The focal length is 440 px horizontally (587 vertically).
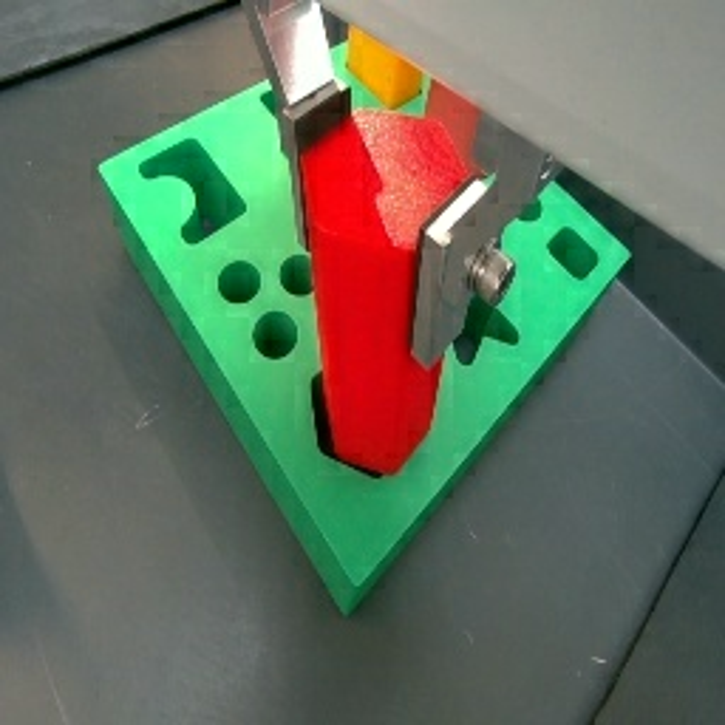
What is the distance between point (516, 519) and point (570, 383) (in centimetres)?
8.6

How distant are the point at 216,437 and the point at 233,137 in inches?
5.56

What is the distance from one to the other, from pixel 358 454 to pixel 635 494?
18.3 centimetres

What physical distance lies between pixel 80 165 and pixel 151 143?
0.095 m

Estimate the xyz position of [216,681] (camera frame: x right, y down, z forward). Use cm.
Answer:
(-6.2, 10.8, 19.9)

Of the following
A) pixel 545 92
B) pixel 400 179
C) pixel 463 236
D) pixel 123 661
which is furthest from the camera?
pixel 123 661

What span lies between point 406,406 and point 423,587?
0.098 meters

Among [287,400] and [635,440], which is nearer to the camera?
[287,400]

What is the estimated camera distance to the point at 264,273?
0.234 metres

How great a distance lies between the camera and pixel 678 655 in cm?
20.7

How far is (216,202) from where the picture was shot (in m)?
0.288

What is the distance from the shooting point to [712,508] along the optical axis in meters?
0.251

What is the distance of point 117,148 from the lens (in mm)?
333

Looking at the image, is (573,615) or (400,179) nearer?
(400,179)

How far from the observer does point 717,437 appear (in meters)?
0.282

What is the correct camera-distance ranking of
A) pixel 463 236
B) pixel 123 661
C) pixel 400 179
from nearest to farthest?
pixel 463 236
pixel 400 179
pixel 123 661

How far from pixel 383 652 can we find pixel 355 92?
10.66 inches

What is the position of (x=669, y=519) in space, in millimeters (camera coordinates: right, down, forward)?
(184, 69, 255)

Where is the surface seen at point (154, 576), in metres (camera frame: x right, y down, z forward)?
(-0.097, 0.078, 0.214)

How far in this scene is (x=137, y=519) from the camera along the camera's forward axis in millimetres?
224

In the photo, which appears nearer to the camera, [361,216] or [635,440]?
[361,216]

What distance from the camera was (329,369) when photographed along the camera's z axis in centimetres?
15.8

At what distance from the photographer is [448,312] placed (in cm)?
12.6
